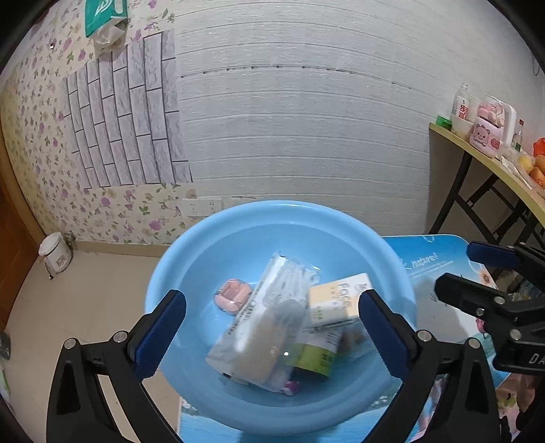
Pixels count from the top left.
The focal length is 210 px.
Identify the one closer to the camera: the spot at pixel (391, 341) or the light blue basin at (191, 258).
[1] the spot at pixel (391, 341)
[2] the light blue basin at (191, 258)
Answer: 1
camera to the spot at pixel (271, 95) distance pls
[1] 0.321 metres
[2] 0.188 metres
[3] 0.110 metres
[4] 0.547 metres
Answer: 4
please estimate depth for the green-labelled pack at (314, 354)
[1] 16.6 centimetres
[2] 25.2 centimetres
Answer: 1
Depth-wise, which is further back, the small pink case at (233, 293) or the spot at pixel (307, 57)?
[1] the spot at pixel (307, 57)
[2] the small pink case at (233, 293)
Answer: 1
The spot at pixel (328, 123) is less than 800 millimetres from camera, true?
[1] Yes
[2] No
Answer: 1
